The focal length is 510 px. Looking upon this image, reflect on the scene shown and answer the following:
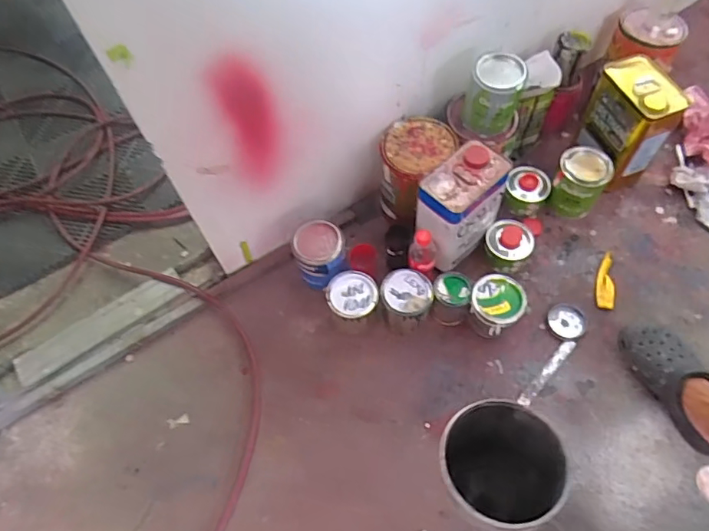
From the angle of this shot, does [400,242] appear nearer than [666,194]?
Yes

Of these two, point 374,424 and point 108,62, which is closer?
point 108,62

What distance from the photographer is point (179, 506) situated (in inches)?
38.39

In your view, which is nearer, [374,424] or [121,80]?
[121,80]

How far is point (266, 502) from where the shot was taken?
0.95 m

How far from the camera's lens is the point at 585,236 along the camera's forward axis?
1188 millimetres

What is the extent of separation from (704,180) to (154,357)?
131.5 cm

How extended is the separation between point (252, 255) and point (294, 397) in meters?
0.34

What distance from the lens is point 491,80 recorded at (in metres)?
1.02

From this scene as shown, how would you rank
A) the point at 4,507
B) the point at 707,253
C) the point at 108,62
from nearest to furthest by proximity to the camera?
the point at 108,62, the point at 4,507, the point at 707,253

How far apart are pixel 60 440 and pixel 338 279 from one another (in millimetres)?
656

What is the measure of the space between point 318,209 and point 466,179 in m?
0.36

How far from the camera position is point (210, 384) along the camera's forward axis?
1.06 metres

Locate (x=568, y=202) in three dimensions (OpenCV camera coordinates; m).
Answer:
(0.492, -0.146, 1.176)

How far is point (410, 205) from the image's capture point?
112.3 centimetres

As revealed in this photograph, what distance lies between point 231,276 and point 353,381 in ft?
1.23

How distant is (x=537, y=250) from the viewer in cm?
116.8

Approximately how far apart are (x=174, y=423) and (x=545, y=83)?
1.16 metres

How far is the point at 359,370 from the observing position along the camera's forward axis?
1.06 meters

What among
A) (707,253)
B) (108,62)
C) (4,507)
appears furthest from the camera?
(707,253)

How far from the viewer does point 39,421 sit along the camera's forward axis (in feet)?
3.50

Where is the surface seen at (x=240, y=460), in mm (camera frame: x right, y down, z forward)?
(-222, 380, 998)

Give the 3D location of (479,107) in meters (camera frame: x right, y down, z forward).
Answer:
(0.257, -0.325, 1.052)
